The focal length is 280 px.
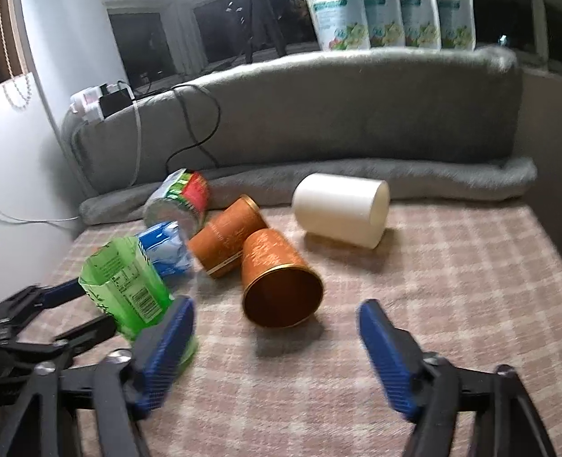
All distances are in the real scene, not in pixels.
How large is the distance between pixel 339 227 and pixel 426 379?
22.8 cm

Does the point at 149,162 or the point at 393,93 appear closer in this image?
the point at 393,93

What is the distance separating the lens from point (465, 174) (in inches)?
12.17

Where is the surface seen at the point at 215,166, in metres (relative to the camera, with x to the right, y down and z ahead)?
(-0.106, -0.101, 0.440)

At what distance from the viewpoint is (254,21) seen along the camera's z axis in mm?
358

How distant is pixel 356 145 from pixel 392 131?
57 mm

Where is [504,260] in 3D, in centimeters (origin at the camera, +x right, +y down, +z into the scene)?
(25.2, 3.5, 23.8)

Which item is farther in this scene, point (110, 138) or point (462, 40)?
point (110, 138)

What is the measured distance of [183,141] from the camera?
423mm

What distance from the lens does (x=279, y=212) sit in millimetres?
398

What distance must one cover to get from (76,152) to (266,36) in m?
0.448

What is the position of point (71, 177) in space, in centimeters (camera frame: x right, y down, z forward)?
(-49.4, -12.2, 51.4)

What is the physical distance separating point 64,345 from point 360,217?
0.891 ft

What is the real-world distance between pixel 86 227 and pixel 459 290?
0.668m

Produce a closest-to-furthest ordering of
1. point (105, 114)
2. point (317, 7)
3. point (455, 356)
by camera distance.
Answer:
point (455, 356) → point (317, 7) → point (105, 114)

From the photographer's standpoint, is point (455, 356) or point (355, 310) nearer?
point (455, 356)

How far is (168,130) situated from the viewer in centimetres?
41.4

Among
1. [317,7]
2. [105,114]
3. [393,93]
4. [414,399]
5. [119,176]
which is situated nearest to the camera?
[414,399]

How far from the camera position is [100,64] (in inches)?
21.41

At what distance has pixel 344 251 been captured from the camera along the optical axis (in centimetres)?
31.1

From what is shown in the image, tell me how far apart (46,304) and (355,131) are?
422 mm

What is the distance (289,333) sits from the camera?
9.54 inches

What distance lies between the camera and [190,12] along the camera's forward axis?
34.26 inches
